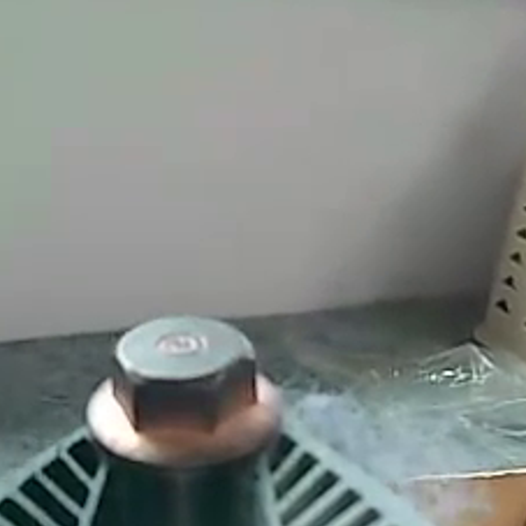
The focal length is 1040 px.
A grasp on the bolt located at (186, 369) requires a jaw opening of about 0.6 in.
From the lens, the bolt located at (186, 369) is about 4.5 in away.
